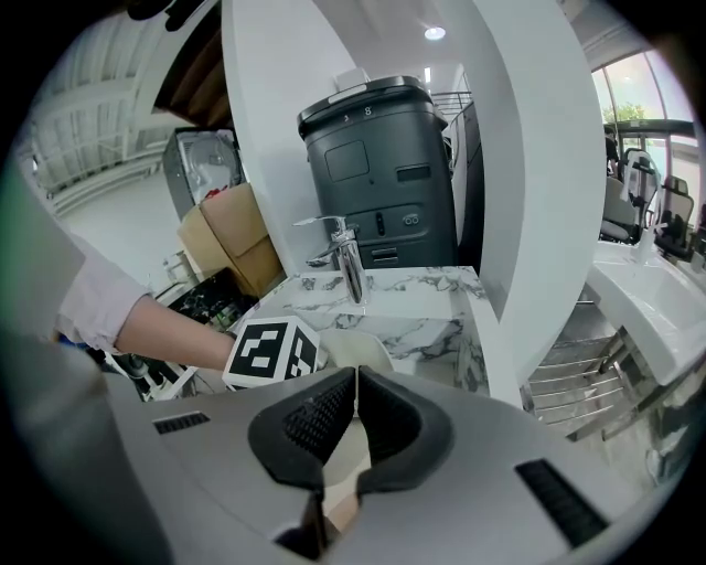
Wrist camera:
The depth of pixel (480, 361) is 15.0 cm.
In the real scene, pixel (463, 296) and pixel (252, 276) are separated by 81.2 cm, point to point.
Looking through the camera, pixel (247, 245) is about 65.6 cm away.
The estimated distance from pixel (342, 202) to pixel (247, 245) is 45.5 cm.
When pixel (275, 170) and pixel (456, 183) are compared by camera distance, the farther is pixel (456, 183).
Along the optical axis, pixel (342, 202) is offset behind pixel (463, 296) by 37.8 cm.
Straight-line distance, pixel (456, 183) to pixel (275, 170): 95.6 cm.
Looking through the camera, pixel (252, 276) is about 71.0 cm away.
